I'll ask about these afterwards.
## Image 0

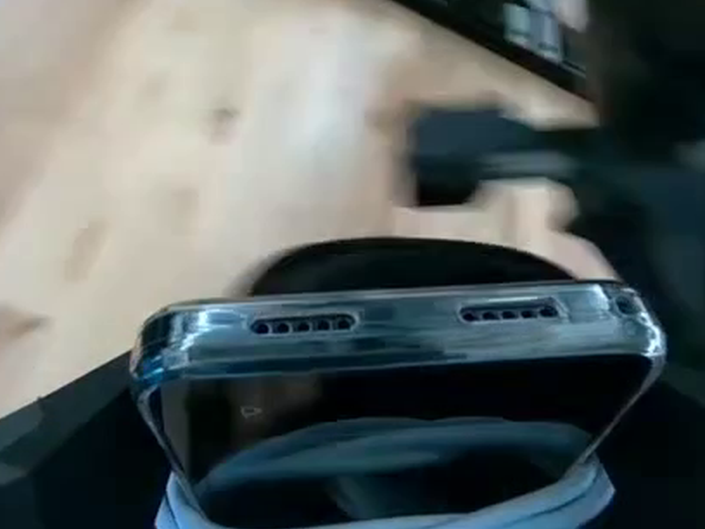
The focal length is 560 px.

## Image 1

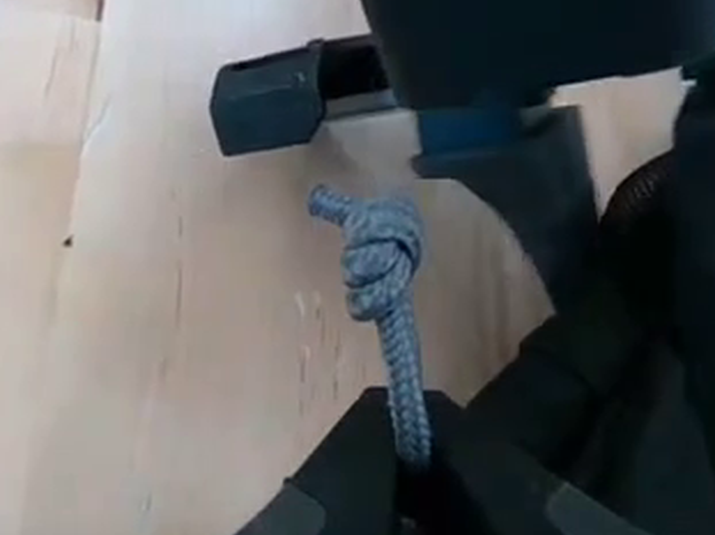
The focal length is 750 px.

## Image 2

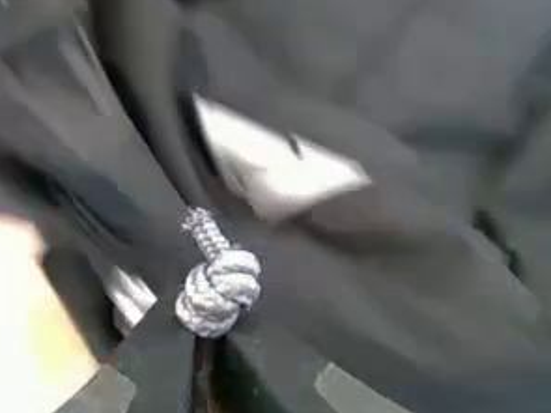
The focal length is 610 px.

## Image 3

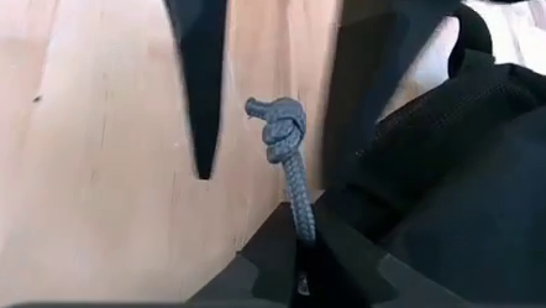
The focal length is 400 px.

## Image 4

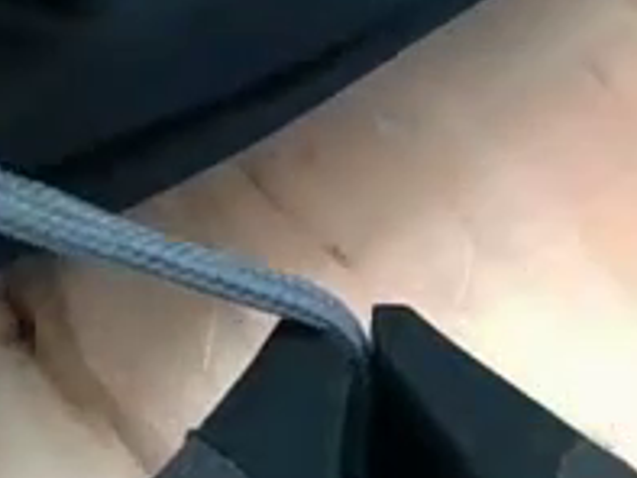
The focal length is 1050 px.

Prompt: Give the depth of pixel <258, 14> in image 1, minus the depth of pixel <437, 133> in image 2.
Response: -7.7 centimeters

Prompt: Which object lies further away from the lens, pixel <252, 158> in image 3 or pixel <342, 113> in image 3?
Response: pixel <252, 158> in image 3

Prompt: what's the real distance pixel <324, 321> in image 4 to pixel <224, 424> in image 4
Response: 2.3 centimeters

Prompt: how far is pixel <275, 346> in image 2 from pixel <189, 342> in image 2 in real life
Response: 1.1 centimeters

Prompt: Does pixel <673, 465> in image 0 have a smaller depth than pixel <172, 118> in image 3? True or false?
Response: true

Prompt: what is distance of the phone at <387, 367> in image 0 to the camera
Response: 6.8 centimeters

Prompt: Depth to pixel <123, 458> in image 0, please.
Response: 7.5 centimeters

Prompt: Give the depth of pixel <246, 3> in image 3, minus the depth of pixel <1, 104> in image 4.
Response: 9.1 centimeters

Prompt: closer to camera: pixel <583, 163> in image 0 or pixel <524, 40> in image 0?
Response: pixel <583, 163> in image 0

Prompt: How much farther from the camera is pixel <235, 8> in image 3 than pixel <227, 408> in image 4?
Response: 13.0 centimeters

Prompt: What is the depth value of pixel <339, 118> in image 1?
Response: 17.1 centimeters

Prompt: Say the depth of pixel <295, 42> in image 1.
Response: 21.6 centimeters

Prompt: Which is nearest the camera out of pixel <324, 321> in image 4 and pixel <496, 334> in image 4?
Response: pixel <324, 321> in image 4

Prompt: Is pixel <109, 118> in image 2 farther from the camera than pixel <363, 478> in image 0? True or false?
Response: true

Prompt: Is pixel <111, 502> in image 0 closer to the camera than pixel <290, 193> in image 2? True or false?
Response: true

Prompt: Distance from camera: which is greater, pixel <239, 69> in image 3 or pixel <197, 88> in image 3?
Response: pixel <239, 69> in image 3

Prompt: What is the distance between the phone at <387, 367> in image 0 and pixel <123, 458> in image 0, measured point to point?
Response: 3.9 centimeters

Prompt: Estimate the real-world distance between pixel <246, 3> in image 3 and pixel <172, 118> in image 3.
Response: 8.3 centimeters

